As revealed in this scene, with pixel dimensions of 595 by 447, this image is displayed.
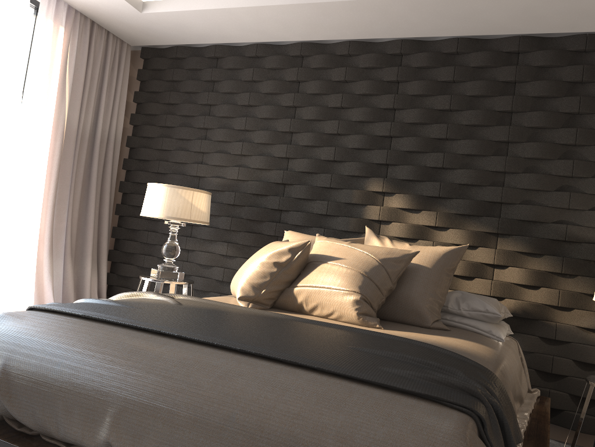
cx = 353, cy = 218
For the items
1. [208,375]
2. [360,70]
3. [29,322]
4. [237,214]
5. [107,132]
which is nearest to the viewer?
[208,375]

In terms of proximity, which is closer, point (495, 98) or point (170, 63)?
point (495, 98)

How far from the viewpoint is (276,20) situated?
11.8 feet

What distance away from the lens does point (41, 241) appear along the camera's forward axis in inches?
149

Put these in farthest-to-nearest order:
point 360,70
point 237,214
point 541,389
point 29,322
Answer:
1. point 237,214
2. point 360,70
3. point 541,389
4. point 29,322

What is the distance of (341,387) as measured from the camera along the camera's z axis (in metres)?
1.45

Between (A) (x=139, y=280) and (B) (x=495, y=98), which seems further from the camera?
(A) (x=139, y=280)

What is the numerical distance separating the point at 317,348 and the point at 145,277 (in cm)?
210

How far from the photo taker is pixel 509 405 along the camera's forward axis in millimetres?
1866

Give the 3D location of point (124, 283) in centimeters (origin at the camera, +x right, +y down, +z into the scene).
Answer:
(-195, 55, 434)

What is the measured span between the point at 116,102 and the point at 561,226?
3.71m

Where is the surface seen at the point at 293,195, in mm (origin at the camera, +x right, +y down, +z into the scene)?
(-453, -169, 3827)

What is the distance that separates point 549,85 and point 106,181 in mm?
3572

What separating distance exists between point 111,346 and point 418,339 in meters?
1.24

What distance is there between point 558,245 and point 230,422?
242 centimetres

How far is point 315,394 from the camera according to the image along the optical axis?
1.40 m

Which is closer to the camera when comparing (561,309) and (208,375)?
(208,375)

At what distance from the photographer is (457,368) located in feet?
5.91

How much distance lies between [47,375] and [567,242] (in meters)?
2.76

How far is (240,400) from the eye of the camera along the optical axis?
140cm

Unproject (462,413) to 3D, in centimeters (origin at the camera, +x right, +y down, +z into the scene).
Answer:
(30, 54, 141)

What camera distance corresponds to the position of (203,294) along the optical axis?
4.04 meters

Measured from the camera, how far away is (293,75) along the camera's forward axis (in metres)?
3.91
